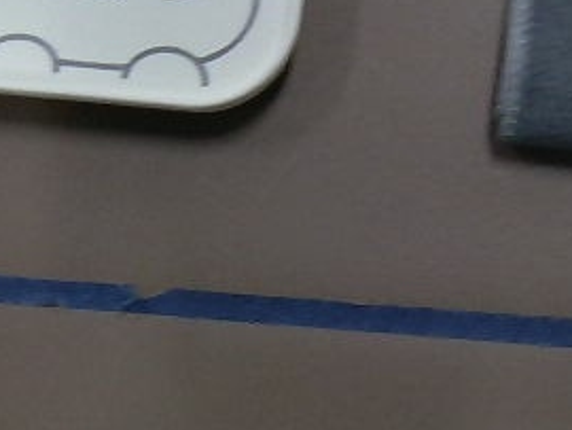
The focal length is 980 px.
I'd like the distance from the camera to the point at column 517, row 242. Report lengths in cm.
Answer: It's 32.9 centimetres away.
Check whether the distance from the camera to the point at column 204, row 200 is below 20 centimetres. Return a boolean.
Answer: False
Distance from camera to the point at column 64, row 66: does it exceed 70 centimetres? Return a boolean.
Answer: False
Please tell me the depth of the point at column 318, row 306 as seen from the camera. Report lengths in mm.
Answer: 338 millimetres or so.
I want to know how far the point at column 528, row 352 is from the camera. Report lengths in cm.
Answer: It's roughly 32.1 centimetres from the lens.
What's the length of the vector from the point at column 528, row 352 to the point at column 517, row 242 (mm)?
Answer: I get 38 millimetres.
